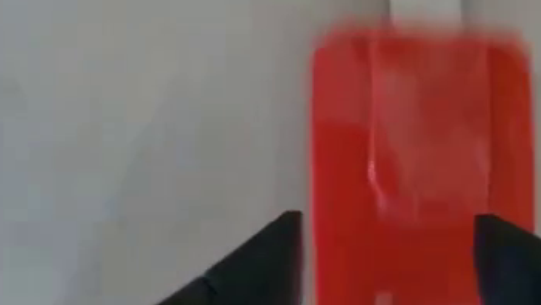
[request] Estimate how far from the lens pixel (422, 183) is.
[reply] 11.2 centimeters
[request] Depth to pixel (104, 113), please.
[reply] 13.7 centimeters
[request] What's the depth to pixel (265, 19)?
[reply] 14.0 centimeters
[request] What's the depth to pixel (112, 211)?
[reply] 13.6 centimeters
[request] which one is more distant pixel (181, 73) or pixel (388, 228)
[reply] Pixel (181, 73)
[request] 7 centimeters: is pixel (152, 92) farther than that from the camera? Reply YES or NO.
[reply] YES
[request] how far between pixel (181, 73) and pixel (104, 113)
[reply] 2.2 centimeters
